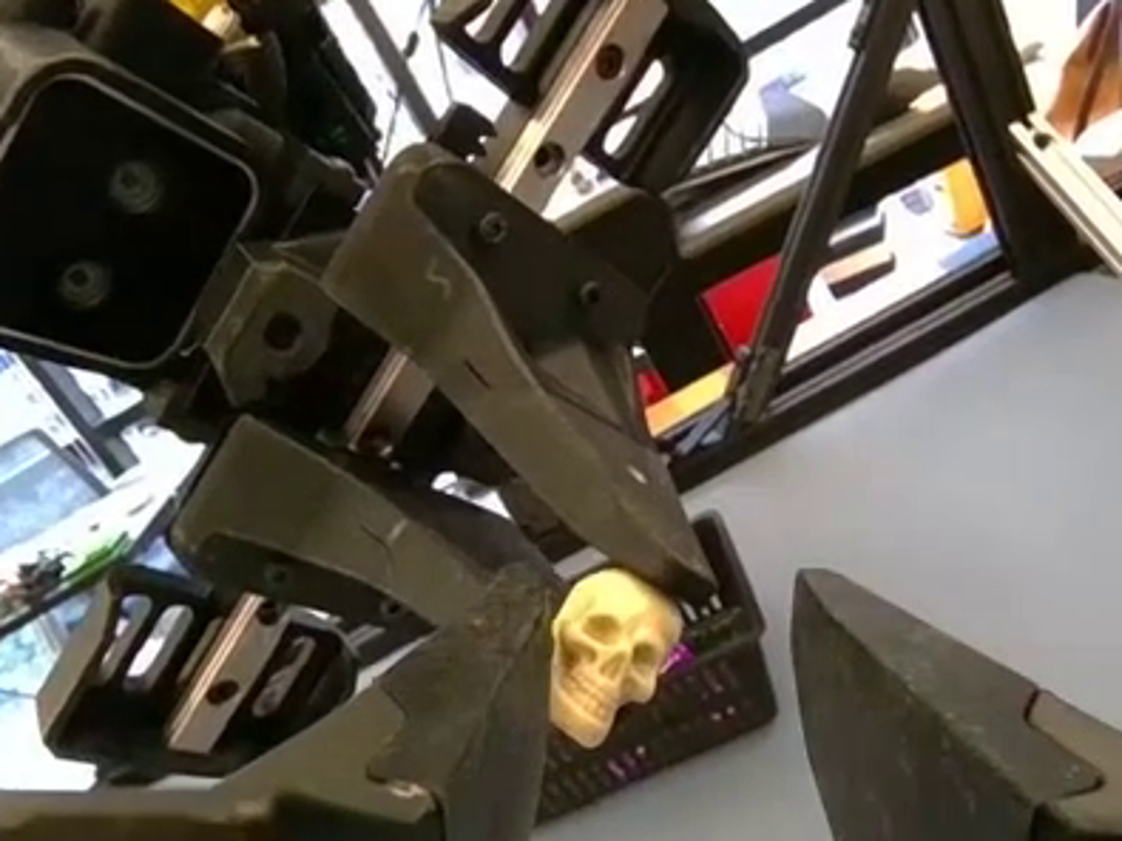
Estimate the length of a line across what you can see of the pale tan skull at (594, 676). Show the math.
True size ≈ 2.1 cm
Endpoints: (566, 733), (641, 583)
Size in pixels = √((641 − 566)² + (733 − 583)²) = 168 px
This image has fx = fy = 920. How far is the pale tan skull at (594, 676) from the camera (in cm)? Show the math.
Distance = focal length × true size ÷ size in pixels = 920 × 2.1 ÷ 168 = 11.5 cm
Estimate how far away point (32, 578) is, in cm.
188.0
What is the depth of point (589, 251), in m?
0.167
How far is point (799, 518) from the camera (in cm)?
50.3
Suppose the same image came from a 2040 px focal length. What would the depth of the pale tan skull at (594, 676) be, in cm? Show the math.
Distance = focal length × true size ÷ size in pixels = 2040 × 2.1 ÷ 168 = 25.5 cm
